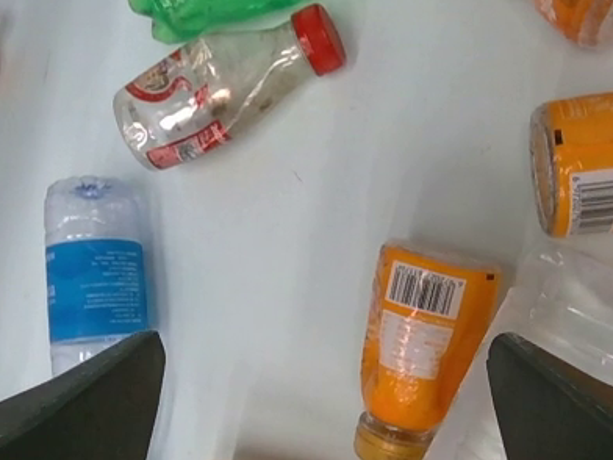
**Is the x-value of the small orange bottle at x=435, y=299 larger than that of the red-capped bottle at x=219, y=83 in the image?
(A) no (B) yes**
B

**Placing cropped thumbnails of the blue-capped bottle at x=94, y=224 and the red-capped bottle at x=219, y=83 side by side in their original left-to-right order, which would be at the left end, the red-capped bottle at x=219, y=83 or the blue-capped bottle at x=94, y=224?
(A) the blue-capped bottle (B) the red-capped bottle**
A

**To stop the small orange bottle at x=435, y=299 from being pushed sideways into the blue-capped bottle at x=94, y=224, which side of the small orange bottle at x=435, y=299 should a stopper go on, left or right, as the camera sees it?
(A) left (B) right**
A

